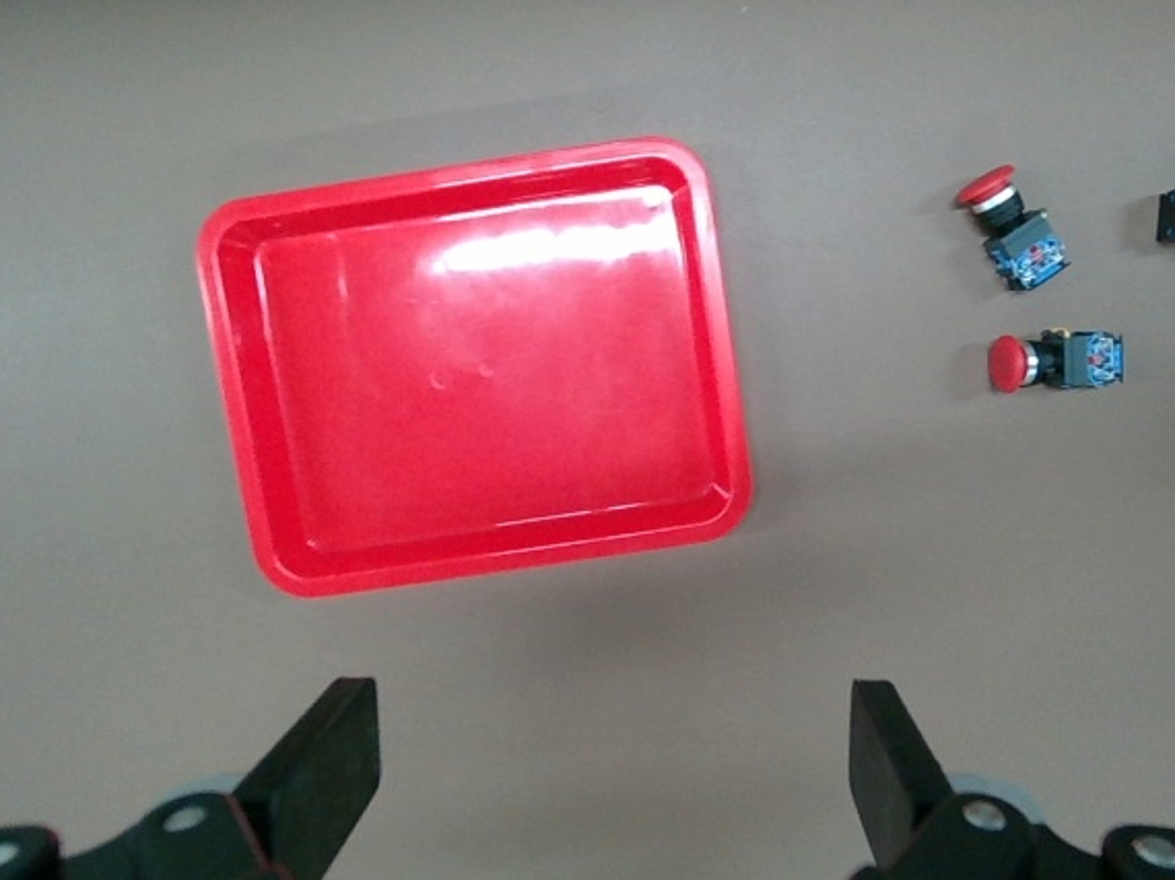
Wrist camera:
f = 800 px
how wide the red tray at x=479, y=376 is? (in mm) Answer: About 329 mm.
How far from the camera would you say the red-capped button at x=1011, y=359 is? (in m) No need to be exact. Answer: Around 0.52 m.
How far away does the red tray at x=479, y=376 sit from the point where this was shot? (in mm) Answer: 542 mm from the camera.
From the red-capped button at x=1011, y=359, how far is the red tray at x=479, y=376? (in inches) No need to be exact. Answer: It's about 14 in.
